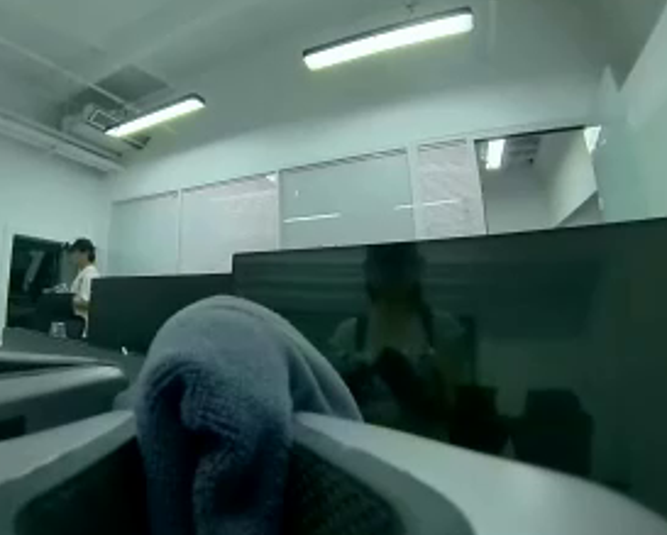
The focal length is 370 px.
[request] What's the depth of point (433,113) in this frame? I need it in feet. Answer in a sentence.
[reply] Point (433,113) sits 9.7 feet from the camera.
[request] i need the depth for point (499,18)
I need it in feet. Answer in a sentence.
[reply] From where the picture was taken, point (499,18) is about 9.2 feet away.
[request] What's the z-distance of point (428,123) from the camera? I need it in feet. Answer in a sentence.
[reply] From the lens, point (428,123) is about 9.8 feet away.
